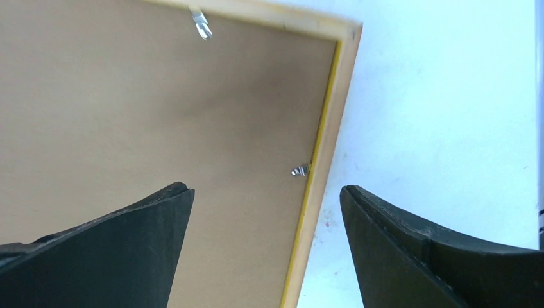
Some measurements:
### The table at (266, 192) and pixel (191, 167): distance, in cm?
Approx. 7.3 centimetres.

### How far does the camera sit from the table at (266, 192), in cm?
Approx. 26.5 centimetres.

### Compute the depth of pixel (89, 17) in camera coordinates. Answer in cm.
Approx. 19.5 centimetres.

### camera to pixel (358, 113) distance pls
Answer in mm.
Approx. 259 millimetres.

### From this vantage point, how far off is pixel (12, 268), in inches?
Approx. 1.9 inches.

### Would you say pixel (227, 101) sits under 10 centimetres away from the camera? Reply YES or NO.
NO.

